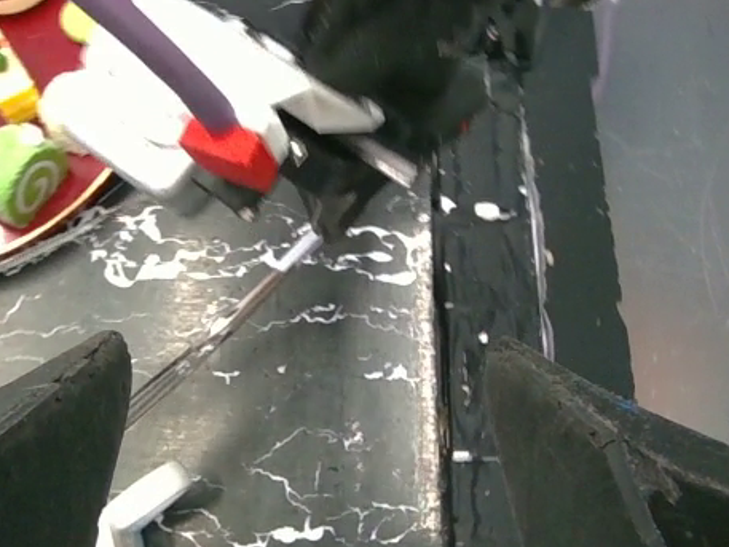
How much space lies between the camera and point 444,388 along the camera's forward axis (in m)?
0.441

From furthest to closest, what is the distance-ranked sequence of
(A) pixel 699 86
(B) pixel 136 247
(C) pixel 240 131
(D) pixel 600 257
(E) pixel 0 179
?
1. (A) pixel 699 86
2. (D) pixel 600 257
3. (B) pixel 136 247
4. (E) pixel 0 179
5. (C) pixel 240 131

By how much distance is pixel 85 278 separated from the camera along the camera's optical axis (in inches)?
17.34

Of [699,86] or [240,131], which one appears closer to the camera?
[240,131]

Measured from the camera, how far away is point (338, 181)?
216 millimetres

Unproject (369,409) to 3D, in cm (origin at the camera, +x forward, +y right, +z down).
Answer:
(43.0, 0.2, 8.4)

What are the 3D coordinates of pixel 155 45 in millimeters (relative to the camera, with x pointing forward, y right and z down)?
(131, -41, -45)

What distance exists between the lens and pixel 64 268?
1.448 feet

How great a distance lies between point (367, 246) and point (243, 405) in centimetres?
13.4

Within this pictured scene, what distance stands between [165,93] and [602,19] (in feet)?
1.587

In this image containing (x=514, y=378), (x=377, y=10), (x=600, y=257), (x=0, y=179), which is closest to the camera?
(x=514, y=378)

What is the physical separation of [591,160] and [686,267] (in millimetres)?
98

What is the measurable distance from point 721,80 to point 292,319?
1.244 feet

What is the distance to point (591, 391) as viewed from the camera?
4.40 inches

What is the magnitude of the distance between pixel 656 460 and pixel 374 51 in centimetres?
15.6

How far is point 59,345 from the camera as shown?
424 millimetres

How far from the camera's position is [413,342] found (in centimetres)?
44.8

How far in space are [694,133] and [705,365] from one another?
0.177 metres

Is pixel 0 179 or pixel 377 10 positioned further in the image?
pixel 0 179

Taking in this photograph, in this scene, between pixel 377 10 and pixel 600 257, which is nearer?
pixel 377 10

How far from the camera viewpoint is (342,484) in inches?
16.28

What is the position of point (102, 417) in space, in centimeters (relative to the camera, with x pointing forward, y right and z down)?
(12.9, -5.0, 2.7)

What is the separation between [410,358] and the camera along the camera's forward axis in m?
0.444
